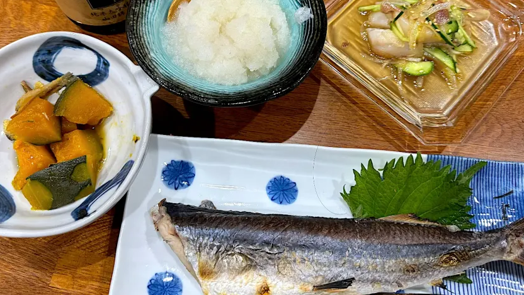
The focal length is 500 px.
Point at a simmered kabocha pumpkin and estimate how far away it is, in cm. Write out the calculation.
Position in the image: (58, 185)
Edges: (25, 197), (87, 172)
Span in pixels = sqrt((87 - 25)^2 + (197 - 172)^2) = 67 px
Physical span: about 3.8 cm
Distance = focal length * physical span / span in pixels = 500 * 3.8 / 67 = 28.4 cm
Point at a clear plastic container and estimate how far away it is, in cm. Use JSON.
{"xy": [436, 94], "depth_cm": 36.1}
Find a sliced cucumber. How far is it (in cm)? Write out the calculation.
Position in the image: (416, 67)
Edges: (397, 67), (433, 68)
Span in pixels = sqrt((433 - 397)^2 + (68 - 67)^2) = 36 px
Physical span: about 2.7 cm
Distance = focal length * physical span / span in pixels = 500 * 2.7 / 36 = 37.5 cm
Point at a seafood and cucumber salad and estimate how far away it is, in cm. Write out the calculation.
Position in the image: (420, 29)
Edges: (359, 11), (477, 45)
Span in pixels = sqrt((477 - 359)^2 + (45 - 11)^2) = 123 px
Physical span: about 9.2 cm
Distance = focal length * physical span / span in pixels = 500 * 9.2 / 123 = 37.4 cm
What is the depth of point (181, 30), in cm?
32.5
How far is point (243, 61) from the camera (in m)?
0.314
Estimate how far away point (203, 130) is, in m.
0.349
